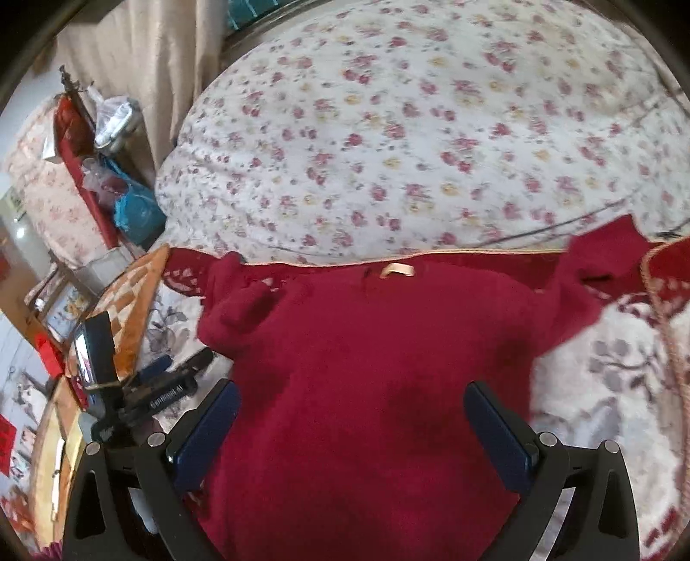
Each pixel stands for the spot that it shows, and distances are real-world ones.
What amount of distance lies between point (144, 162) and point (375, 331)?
1353mm

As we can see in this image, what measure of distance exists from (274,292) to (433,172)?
33.6 centimetres

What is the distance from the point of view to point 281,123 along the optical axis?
1.467 ft

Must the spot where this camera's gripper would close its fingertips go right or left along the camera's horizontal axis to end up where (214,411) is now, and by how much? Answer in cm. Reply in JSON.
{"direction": "left", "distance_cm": 5.1}

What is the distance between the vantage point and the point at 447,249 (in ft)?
1.371

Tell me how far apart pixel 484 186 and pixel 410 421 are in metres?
0.356

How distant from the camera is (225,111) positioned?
1.545 feet

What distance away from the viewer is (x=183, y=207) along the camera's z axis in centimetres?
66.7

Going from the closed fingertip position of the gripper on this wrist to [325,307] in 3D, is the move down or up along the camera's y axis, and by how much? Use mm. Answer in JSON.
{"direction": "up", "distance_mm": 35}

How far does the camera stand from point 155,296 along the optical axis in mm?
514

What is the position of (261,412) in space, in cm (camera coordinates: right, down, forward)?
(-9.8, 12.2, 27.9)

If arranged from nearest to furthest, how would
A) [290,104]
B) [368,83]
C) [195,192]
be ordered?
[368,83], [290,104], [195,192]

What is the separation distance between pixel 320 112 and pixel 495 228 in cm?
37.8

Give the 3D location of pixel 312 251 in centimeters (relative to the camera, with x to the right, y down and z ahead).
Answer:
(-7.1, -10.9, 52.6)

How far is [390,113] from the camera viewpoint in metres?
0.365

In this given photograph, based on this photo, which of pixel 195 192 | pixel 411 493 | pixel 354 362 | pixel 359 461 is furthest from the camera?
pixel 195 192

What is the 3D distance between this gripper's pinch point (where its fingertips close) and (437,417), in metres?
0.134

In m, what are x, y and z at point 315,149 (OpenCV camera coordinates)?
(-0.061, -0.300, 0.446)

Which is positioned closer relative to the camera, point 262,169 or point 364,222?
point 364,222

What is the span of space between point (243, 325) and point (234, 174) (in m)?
0.417

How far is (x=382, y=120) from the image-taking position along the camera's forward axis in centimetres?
37.5

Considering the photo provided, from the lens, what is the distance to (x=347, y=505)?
0.182 metres

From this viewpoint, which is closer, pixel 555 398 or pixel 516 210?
pixel 555 398

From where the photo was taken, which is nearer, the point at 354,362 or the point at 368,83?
the point at 354,362

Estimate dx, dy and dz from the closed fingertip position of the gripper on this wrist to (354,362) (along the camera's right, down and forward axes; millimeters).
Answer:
(7, 28, 169)

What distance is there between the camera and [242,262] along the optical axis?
61.8 centimetres

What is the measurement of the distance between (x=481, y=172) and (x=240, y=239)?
53.0cm
